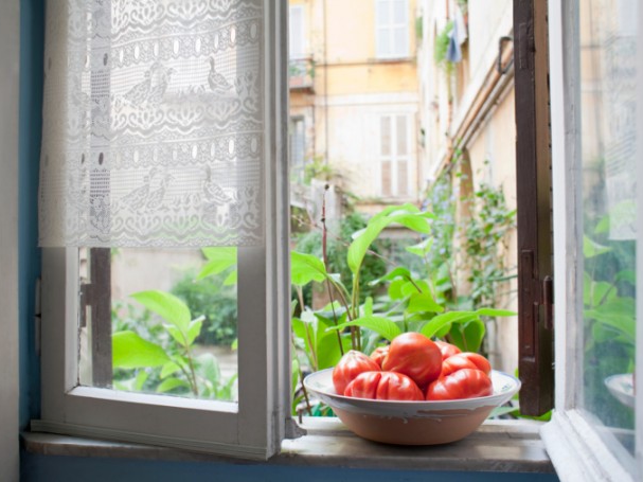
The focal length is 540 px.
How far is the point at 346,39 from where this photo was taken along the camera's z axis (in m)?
8.84

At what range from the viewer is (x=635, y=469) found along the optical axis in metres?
0.51

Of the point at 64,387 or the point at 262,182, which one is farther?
the point at 64,387

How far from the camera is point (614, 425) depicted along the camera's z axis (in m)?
0.60

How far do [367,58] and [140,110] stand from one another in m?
8.42

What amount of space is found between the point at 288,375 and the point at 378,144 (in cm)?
814

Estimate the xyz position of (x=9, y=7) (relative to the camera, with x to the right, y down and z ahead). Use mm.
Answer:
(-532, -397, 926)

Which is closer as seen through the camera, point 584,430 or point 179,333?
point 584,430

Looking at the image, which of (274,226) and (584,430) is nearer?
(584,430)

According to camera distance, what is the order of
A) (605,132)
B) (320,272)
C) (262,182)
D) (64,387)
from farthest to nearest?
(320,272), (64,387), (262,182), (605,132)

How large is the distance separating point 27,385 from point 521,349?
0.87 m

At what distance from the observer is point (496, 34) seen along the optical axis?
2566 mm

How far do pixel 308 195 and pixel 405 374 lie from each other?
241 centimetres

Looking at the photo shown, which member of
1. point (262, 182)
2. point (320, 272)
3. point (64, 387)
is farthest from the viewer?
point (320, 272)

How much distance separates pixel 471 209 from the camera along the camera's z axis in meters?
3.65

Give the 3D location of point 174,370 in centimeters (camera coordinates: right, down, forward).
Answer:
(-37, 32, 135)

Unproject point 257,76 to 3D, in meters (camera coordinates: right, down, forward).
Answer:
(-0.10, -0.25, 0.81)

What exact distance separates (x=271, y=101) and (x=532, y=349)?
1.92 feet

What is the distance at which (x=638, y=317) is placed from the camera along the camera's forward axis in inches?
17.6

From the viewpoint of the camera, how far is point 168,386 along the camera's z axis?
58.4 inches

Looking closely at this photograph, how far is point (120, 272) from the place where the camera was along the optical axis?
2.98 meters

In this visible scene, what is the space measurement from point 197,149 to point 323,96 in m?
8.19

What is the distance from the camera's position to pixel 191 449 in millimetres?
870
